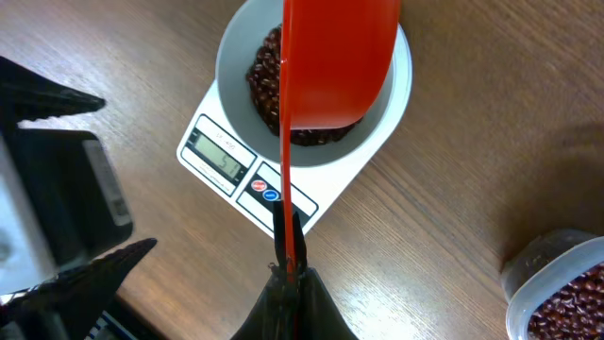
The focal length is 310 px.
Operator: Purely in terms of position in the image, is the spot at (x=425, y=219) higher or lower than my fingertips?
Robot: higher
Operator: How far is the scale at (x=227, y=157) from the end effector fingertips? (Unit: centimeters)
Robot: 22.0 cm
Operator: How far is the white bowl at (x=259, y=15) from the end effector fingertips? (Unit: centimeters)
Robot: 19.2 cm
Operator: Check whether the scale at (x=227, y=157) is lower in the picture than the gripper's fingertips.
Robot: no
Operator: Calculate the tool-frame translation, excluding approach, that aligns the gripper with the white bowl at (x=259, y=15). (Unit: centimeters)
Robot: left 3.0 cm, then up 8.1 cm
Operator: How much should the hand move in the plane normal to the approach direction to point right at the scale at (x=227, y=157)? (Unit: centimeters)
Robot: left 7.1 cm, then down 4.2 cm
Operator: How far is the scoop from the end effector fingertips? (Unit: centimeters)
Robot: 7.3 cm
